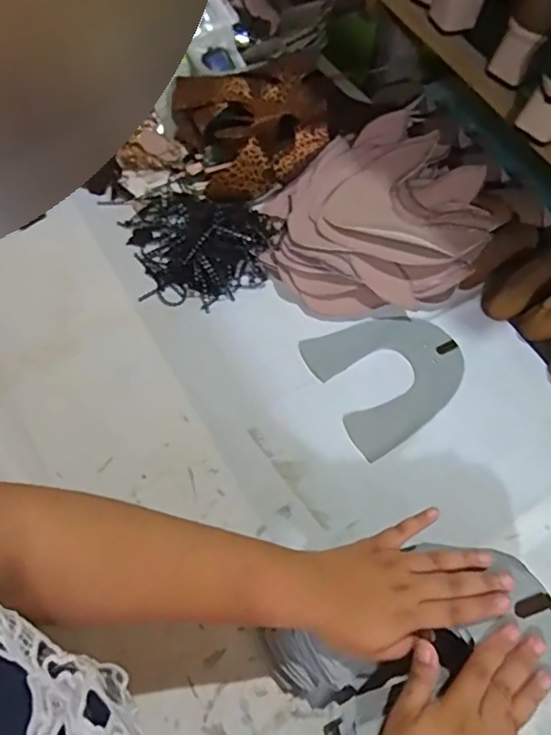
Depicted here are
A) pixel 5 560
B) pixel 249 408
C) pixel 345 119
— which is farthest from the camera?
pixel 345 119

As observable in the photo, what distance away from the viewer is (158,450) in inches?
20.73

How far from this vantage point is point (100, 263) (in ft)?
2.083

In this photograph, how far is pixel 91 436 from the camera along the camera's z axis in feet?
1.727

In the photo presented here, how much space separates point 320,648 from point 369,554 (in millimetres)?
77

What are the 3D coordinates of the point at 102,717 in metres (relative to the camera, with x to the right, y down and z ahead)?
(-0.082, 0.165, 0.257)

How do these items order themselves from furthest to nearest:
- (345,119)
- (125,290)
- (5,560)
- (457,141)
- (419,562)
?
(457,141), (345,119), (125,290), (419,562), (5,560)

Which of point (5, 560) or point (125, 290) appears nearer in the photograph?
point (5, 560)

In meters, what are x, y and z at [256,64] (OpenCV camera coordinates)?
(-0.025, -0.413, 0.741)

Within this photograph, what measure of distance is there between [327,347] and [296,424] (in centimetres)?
9.9

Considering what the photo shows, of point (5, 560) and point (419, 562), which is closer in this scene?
point (5, 560)

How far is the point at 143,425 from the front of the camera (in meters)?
0.539

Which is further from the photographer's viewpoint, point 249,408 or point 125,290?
point 125,290

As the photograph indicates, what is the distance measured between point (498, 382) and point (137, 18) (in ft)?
2.009

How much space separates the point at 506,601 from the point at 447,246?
0.382 m

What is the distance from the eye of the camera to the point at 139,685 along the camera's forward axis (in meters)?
0.425

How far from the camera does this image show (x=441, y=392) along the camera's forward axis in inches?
22.86

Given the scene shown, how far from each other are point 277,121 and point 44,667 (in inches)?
24.12

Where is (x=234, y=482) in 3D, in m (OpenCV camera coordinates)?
(-0.039, 0.110, 0.521)

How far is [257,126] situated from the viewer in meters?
0.668

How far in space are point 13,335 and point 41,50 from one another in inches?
12.92

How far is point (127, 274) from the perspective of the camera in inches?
24.85

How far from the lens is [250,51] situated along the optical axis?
76.1 centimetres
